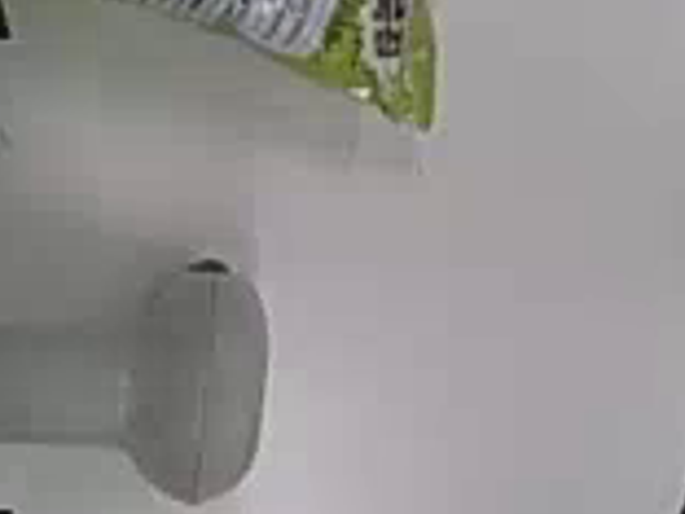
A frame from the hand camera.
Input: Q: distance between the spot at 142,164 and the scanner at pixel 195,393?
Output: 0.087 meters
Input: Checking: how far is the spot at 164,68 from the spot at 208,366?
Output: 0.108 meters
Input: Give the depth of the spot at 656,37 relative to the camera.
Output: 0.467 meters
